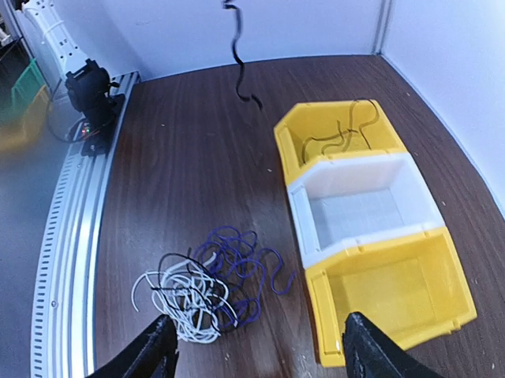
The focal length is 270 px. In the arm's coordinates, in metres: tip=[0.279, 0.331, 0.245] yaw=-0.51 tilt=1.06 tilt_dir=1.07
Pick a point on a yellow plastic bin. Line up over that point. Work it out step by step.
Yellow plastic bin: at (405, 283)
Where the gripper would land: (263, 351)
Gap right in the image ≈ 0.195 m
Gap up in the image ≈ 0.070 m
Image right, in the arm's axes = (cos(yaw), sin(yaw)) = (cos(-0.51), sin(-0.51)) = (0.873, -0.488)
Image up, in the arm's axes = (-sin(yaw), cos(yaw)) = (0.488, 0.873)
Move = gap right × image right + gap up × image up = 0.195 × (0.873, -0.488) + 0.070 × (0.488, 0.873) = (0.204, -0.034) m
Goal = tip + move = (0.279, 0.331) + (0.204, -0.034) = (0.483, 0.297) m
Distance to move = √(0.204² + (-0.034)²) = 0.207 m
Lined up already (within 0.02 m)? 0.207 ≥ 0.02, so no
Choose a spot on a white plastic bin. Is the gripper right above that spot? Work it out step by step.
White plastic bin: at (358, 201)
Where the gripper would land: (263, 351)
Gap right in the image ≈ 0.148 m
Gap up in the image ≈ 0.205 m
Image right, in the arm's axes = (cos(yaw), sin(yaw)) = (cos(-0.51), sin(-0.51)) = (0.873, -0.488)
Image up, in the arm's axes = (-sin(yaw), cos(yaw)) = (0.488, 0.873)
Move = gap right × image right + gap up × image up = 0.148 × (0.873, -0.488) + 0.205 × (0.488, 0.873) = (0.229, 0.107) m
Goal = tip + move = (0.279, 0.331) + (0.229, 0.107) = (0.508, 0.438) m
Distance to move = √(0.229² + 0.107²) = 0.253 m
Lined up (within 0.02 m)? 0.253 ≥ 0.02, so no
